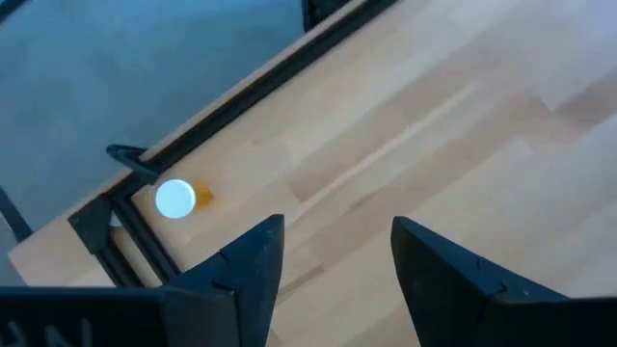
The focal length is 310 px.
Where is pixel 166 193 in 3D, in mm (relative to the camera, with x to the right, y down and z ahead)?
(-168, 20, 361)

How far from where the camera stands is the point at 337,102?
1.376 ft

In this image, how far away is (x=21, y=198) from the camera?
1.252 m

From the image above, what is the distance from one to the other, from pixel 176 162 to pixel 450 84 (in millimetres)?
384

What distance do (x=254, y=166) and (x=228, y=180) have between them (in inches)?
1.61

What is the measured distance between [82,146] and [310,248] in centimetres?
125.7

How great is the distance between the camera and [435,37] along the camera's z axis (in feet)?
1.359

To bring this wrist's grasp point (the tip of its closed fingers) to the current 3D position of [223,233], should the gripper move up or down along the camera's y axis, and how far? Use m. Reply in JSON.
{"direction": "down", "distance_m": 0.060}

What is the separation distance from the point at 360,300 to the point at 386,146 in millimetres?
208

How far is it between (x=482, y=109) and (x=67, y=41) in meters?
1.555

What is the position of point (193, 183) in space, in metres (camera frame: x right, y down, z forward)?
(-0.161, 0.010, 0.426)

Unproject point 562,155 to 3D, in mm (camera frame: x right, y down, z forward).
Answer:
(330, -27, 406)

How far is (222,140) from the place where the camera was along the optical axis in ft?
1.396

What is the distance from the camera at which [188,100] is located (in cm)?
123.6

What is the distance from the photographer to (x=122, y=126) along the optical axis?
1.241 m

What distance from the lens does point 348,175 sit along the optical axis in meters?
0.419

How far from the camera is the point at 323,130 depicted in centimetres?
42.0

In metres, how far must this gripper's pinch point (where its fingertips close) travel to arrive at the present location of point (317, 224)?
0.314

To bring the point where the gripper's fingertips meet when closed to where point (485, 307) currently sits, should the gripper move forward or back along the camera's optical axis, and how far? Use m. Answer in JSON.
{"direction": "back", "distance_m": 0.052}

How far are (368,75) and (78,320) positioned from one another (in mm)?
424

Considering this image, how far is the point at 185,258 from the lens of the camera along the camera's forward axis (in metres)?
0.427

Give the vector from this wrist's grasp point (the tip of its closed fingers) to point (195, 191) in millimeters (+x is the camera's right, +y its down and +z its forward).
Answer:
(-154, 0, 278)
